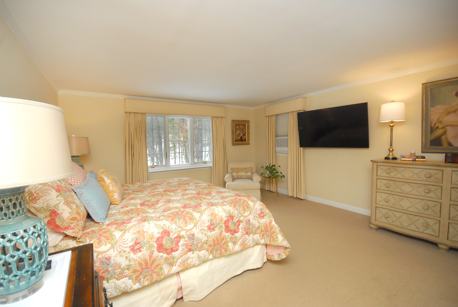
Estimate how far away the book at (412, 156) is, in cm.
282.2
